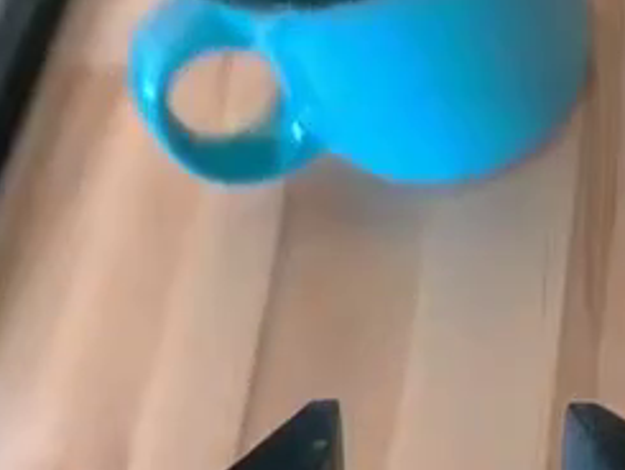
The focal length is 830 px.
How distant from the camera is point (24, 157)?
14.12 inches

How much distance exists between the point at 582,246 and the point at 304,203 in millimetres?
96

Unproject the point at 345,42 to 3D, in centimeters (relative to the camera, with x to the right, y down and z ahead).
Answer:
(0.8, -4.5, 19.9)

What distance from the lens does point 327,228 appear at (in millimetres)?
277

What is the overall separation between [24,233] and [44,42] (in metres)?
0.097

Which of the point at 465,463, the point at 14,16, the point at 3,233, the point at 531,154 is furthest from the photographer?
the point at 14,16

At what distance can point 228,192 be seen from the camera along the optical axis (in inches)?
11.91

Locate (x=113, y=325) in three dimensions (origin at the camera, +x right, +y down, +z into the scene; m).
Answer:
(-0.070, 0.032, 0.297)

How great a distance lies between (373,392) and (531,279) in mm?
57

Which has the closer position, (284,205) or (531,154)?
(531,154)

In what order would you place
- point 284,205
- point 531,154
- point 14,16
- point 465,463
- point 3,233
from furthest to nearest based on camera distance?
point 14,16
point 3,233
point 284,205
point 531,154
point 465,463

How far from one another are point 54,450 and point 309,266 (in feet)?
0.351

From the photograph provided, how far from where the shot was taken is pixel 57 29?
0.389 m

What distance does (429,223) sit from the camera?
262 millimetres

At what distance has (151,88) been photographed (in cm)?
23.4

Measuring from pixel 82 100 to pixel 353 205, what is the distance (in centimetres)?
14.4

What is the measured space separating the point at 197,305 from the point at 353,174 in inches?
2.72

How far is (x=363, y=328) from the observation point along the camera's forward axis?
0.255 meters

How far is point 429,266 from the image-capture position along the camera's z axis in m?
0.255

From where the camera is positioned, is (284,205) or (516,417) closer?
(516,417)

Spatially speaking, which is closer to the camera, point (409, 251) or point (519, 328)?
point (519, 328)

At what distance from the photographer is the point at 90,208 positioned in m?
0.328

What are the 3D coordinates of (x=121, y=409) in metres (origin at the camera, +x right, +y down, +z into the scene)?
(-0.063, 0.059, 0.279)
